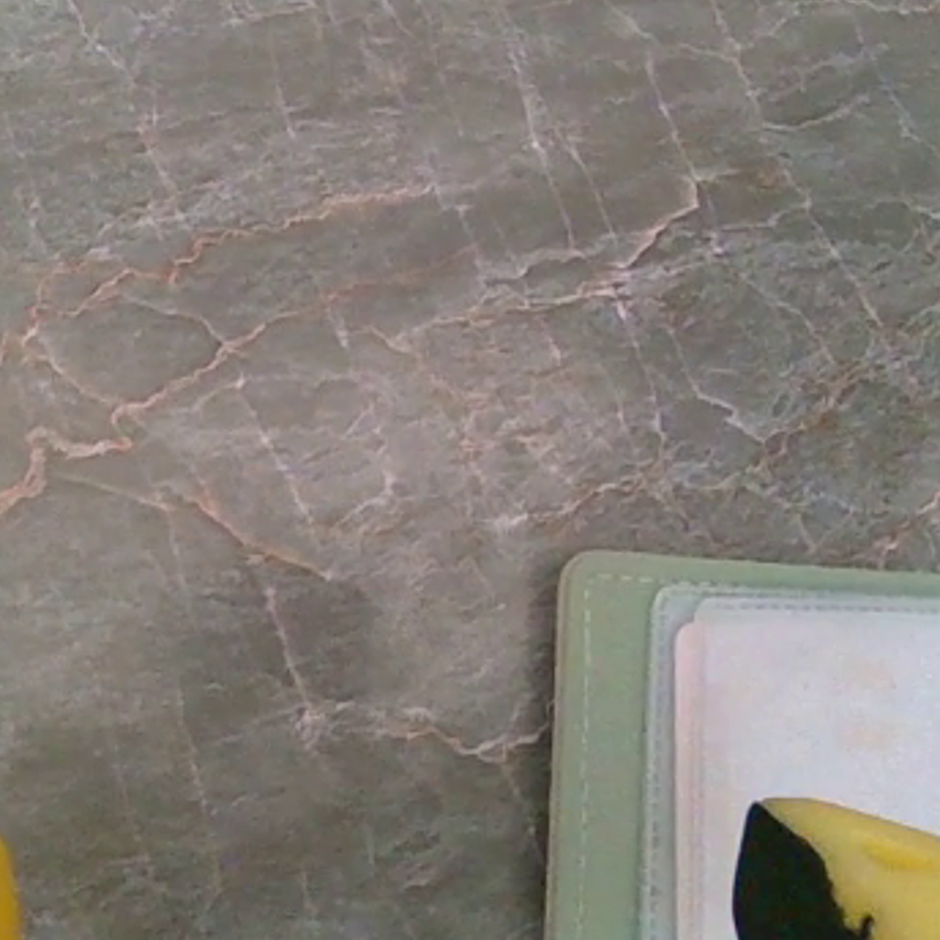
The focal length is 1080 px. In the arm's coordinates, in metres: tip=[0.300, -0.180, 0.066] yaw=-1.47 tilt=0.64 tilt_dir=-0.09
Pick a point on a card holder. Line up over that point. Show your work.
Card holder: pixel (867, 733)
Going straight down, the gripper lands at: (324, 784)
Gap right in the picture ≈ 0.078 m
Gap up in the picture ≈ 0.005 m
Picture right, in the arm's axes = (cos(yaw), sin(yaw)) = (cos(-1.47), sin(-1.47)) = (0.101, -0.995)
Picture up, in the arm's axes = (-sin(yaw), cos(yaw)) = (0.995, 0.101)
Move = gap right * picture right + gap up * picture up = 0.078 * (0.101, -0.995) + 0.005 * (0.995, 0.101) = (0.013, -0.077) m
Goal = tip + move = (0.300, -0.180) + (0.013, -0.077) = (0.313, -0.257) m
Distance to move = sqrt(0.013^2 + (-0.077)^2) = 0.078 m
Lined up before moving (within 0.02 m)? 0.078 >= 0.02, so no
